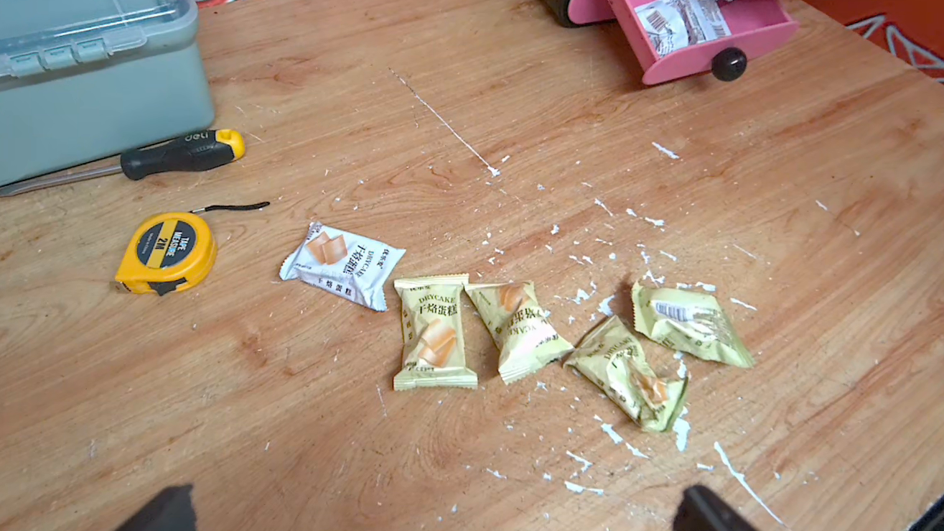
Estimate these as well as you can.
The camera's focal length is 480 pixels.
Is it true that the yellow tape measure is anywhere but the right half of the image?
yes
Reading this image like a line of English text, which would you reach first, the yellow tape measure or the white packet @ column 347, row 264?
the yellow tape measure
